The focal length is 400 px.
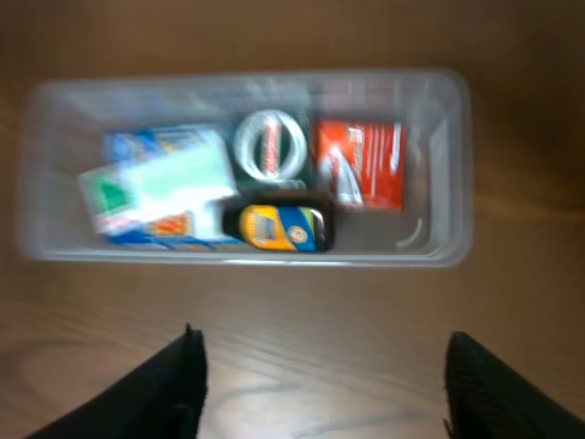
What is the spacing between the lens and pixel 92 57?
433 mm

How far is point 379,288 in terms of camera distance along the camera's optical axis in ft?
1.166

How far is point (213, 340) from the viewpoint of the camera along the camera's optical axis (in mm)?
379

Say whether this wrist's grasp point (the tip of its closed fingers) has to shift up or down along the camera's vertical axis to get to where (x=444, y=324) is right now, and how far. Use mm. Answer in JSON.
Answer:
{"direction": "down", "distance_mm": 59}

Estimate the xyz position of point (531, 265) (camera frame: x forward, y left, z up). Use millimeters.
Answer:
(332, -212, -41)

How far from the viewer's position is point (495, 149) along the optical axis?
1.144ft

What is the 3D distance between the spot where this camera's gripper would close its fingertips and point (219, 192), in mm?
256

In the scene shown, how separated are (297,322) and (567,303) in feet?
0.781

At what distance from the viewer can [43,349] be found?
412mm

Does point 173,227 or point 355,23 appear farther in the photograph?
point 355,23

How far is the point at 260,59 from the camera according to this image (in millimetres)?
399

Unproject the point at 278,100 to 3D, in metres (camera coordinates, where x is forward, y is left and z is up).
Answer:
(0.317, 0.011, 0.095)

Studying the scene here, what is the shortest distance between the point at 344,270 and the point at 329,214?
7.8cm

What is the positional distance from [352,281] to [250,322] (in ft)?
0.338

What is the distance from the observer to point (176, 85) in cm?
31.1

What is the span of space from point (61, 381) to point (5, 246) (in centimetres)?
15.0

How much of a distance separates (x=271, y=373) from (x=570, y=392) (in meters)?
0.261

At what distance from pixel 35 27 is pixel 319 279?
412mm

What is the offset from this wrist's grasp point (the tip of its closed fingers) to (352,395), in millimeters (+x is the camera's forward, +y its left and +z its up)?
(255, -46, -123)

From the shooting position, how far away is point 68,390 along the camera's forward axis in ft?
1.318

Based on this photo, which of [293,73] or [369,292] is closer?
[369,292]

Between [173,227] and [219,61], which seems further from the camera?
[219,61]

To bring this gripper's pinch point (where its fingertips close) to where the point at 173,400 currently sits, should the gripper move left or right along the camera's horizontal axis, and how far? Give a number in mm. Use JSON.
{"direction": "left", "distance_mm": 31}

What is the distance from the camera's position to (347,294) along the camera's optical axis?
14.17 inches

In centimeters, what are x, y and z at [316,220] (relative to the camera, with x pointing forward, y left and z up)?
(30.3, -1.9, 0.0)
